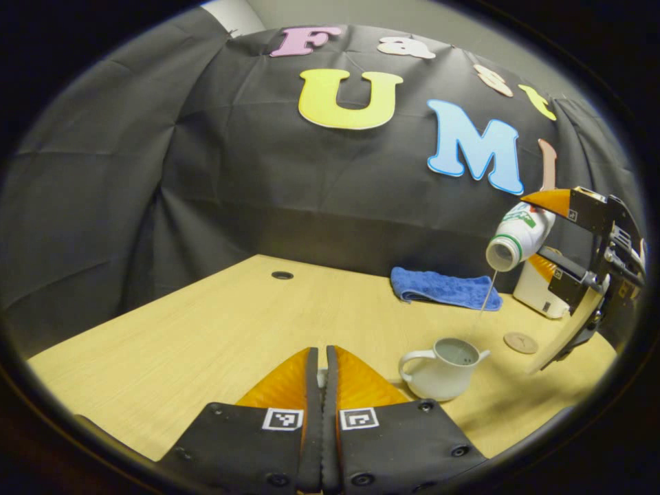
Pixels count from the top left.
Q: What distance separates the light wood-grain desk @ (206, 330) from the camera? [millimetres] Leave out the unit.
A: 270
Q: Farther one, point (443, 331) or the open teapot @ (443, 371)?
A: point (443, 331)
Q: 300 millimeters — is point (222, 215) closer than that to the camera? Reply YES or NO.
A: NO.
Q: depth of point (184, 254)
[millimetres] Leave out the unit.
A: 695
